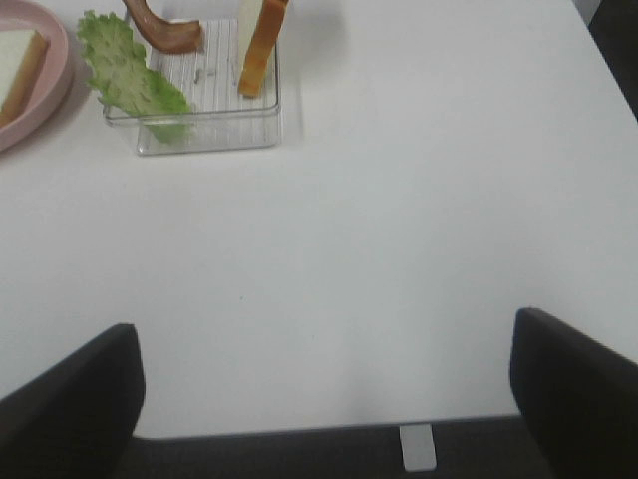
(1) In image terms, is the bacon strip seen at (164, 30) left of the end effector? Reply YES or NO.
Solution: YES
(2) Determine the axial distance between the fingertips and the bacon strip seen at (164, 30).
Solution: 15.7 in
